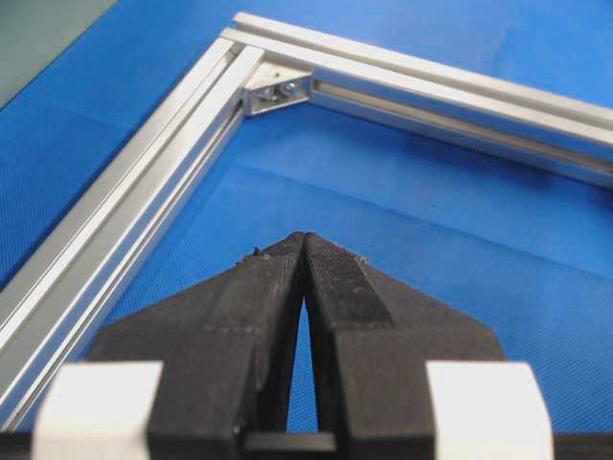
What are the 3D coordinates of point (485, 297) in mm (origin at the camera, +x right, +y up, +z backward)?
(78, -30, -251)

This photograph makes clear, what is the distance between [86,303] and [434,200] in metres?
0.160

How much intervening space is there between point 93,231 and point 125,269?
0.066ft

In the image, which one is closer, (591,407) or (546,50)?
(591,407)

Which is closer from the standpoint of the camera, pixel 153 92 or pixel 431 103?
pixel 431 103

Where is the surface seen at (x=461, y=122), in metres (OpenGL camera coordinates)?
(0.082, 0.051, -0.301)

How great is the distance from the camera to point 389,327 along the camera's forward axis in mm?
80

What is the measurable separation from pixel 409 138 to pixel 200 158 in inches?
4.22

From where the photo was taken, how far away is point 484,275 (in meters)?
0.259

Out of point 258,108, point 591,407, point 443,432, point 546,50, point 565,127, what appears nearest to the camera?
point 443,432

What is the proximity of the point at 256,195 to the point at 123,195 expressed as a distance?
6.1cm

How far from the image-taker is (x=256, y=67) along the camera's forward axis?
31.4 centimetres

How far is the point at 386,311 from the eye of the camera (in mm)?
85

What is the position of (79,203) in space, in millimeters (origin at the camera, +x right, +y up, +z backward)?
(-90, 9, -253)

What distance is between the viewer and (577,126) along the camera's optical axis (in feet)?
0.902

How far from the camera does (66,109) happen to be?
32.2cm

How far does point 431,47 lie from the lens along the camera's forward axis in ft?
1.212

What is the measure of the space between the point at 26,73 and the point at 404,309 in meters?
0.317

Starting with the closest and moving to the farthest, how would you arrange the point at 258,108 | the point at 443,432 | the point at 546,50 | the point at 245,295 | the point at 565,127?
the point at 443,432 < the point at 245,295 < the point at 565,127 < the point at 258,108 < the point at 546,50

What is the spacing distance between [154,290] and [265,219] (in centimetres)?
5.9

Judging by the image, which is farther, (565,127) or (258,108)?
(258,108)

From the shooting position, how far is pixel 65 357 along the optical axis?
0.227m

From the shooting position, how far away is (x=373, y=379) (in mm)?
67
